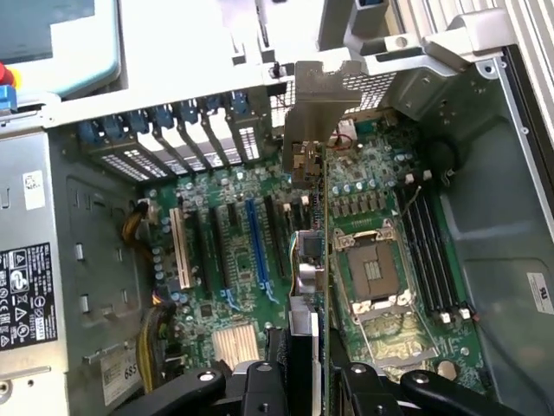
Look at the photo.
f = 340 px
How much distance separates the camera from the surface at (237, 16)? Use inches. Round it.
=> Approximately 17 in.
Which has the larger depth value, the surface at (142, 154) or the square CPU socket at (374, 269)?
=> The square CPU socket at (374, 269), it's more distant.
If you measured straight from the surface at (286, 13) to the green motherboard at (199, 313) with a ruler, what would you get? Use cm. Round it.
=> Approximately 38 cm.
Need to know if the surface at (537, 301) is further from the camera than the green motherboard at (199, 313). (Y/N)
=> N
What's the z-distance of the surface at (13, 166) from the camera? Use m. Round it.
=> It's about 0.24 m away.
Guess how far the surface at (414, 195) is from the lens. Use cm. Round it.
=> 37 cm or so.
